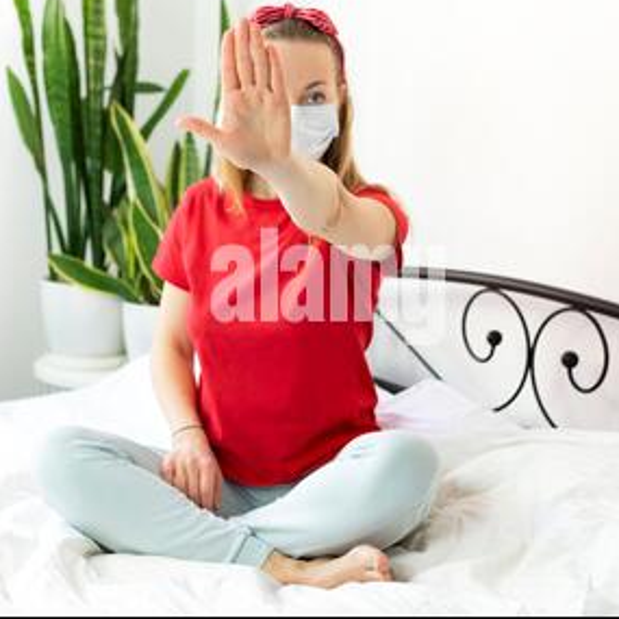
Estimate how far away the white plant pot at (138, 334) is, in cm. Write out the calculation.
Edges: (140, 304), (133, 360)
Physical span ≈ 12.3 cm
Span in pixels = √((140 - 133)² + (360 - 304)²) = 56 px
Focal length ≈ 1050 px
Depth = focal length × physical span / span in pixels = 1050 × 12.3 / 56 = 230.6 cm
